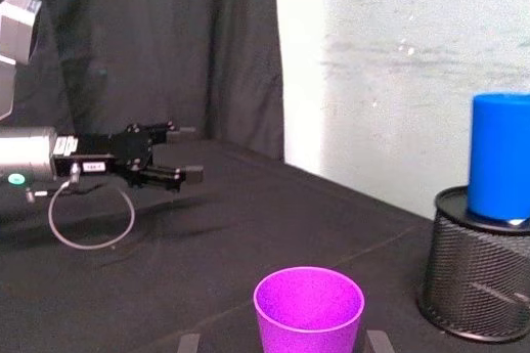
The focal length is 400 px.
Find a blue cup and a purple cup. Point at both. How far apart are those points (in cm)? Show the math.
Blue cup: pixel (519, 128), depth: about 25.4 cm
Purple cup: pixel (310, 307), depth: about 27.0 cm
Gap in the image plane: about 17.6 cm
Depth gap = 27.0 - 25.4 = 1.6 cm
Straight-line distance = sqrt(gap in the image plane^2 + depth gap^2) = sqrt(17.6^2 + 1.6^2) = 17.7 cm
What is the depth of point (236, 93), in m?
0.963
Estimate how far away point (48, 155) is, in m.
0.394
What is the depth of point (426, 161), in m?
0.812
